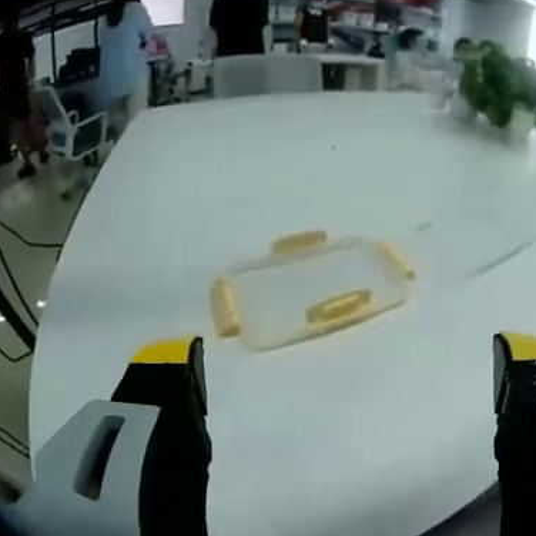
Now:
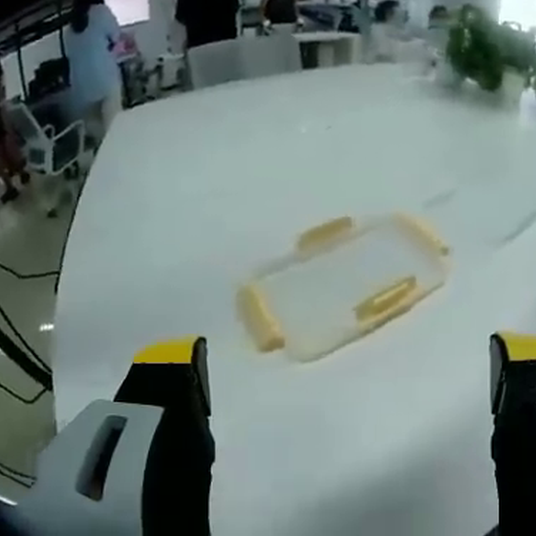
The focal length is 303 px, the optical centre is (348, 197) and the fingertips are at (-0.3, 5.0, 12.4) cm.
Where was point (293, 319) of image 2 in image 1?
[254, 313]
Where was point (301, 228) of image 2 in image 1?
[280, 234]
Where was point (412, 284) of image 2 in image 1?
[366, 297]
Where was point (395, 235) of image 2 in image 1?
[364, 255]
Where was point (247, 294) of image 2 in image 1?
[220, 286]
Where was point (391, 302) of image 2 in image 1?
[343, 311]
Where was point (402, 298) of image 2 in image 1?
[356, 309]
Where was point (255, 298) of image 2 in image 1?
[226, 291]
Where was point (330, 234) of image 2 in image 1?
[304, 244]
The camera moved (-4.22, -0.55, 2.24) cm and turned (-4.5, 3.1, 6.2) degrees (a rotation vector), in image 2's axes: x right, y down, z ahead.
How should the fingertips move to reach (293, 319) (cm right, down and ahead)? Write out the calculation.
Same point in image 1: (254, 313)
Lens distortion: too large to triangulate
Depth by eye ≈ 23.8 cm
Right of the camera ≈ -4.6 cm
Down from the camera ≈ 10.3 cm
From the fingertips = (right, down, depth) − fingertips = (-4.6, 10.3, 23.8) − (-0.3, 5.0, 12.4) = (-4.3, 5.3, 11.4) cm
Between the fingers? no
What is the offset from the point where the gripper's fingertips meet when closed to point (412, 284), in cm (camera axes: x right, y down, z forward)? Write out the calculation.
Same point in image 1: (366, 297)
Lens distortion: small
With the camera's turn undone = (366, 297) rotated by (4.5, -3.1, -6.2) degrees = (359, 269)
Disparity in x = 359 − 412 = -53 px
Pixels from centre = 359 − 348 = 11 px
Depth = (focal length × move right − pixels from centre × move ahead) ÷ disparity = (303 × (-4.22) − 11 × 2.24) ÷ (-53) = (-1278.66 − 24.64) ÷ (-53) = -1303.3 ÷ (-53) = 24.6 cm
Right of the camera ≈ 5.4 cm
Down from the camera ≈ 7.4 cm
From the fingertips = (right, down, depth) − fingertips = (5.4, 7.4, 24.6) − (-0.3, 5.0, 12.4) = (5.7, 2.4, 12.2) cm
Between the fingers? no
